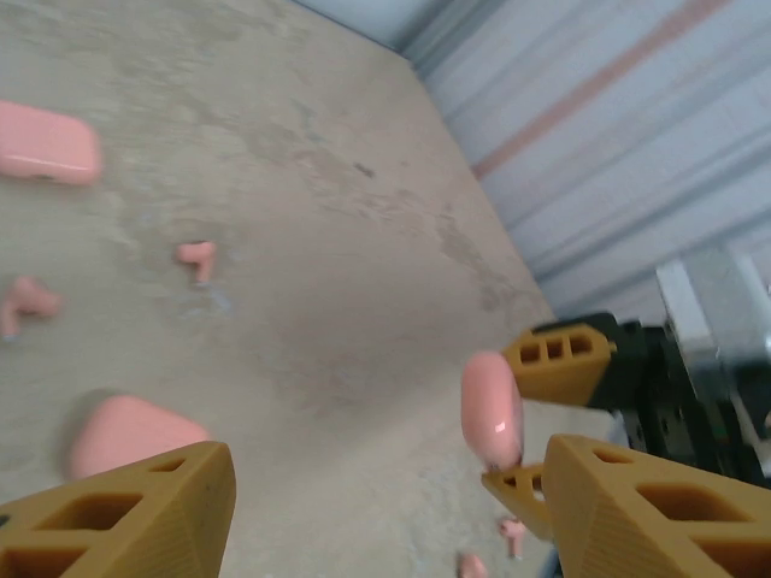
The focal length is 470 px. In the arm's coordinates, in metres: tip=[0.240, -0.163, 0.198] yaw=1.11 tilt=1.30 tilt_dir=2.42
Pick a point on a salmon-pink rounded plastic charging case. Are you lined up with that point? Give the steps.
Salmon-pink rounded plastic charging case: pixel (46, 145)
Going straight down, the gripper lands: below the picture
Offset right in the picture: about -0.107 m
Offset up in the picture: about 0.191 m
Picture right, in the arm's axes = (cos(yaw), sin(yaw)) = (cos(1.11), sin(1.11)) = (0.445, 0.896)
Picture up, in the arm's axes = (-sin(yaw), cos(yaw)) = (-0.896, 0.445)
Move = offset right * picture right + offset up * picture up = -0.107 * (0.445, 0.896) + 0.191 * (-0.896, 0.445) = (-0.219, -0.011) m
Goal = tip + move = (0.240, -0.163) + (-0.219, -0.011) = (0.021, -0.174) m
Distance to move = sqrt((-0.219)^2 + (-0.011)^2) = 0.219 m
Lined up (within 0.02 m)? 0.219 >= 0.02, so no
